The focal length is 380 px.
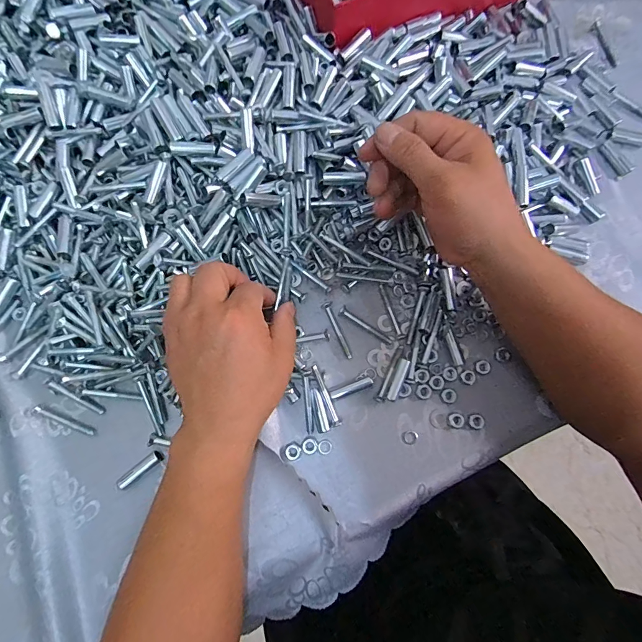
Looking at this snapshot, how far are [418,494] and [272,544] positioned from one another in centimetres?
13.2

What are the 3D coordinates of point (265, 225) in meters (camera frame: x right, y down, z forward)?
(-0.052, -0.089, 0.356)

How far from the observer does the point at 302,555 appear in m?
0.321

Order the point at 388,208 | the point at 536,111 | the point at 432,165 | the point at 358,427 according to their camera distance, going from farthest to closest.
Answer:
the point at 536,111 > the point at 358,427 > the point at 388,208 > the point at 432,165

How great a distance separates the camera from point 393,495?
0.330m

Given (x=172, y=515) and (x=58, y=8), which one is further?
(x=58, y=8)

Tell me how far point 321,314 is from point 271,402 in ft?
0.362

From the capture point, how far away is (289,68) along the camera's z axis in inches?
14.22

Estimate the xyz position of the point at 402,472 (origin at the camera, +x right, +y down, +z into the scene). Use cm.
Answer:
(7.2, 13.3, 33.4)

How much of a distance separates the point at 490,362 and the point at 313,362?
0.533ft

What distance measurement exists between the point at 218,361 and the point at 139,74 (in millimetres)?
314

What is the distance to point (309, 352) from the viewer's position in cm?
35.1

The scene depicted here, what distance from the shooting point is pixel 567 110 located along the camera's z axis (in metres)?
0.391

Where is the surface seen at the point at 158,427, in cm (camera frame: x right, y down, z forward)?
(-14.2, 9.3, 33.2)

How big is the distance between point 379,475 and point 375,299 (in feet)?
0.522

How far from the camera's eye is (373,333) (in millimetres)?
354

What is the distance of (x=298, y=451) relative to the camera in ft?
1.084

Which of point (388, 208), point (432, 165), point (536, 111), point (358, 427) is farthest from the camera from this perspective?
point (536, 111)

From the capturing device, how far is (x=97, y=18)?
0.386 meters

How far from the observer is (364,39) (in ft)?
1.222

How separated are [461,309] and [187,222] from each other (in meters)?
0.264

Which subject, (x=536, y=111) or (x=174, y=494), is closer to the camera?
(x=174, y=494)

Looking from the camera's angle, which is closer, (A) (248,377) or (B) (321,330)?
(A) (248,377)
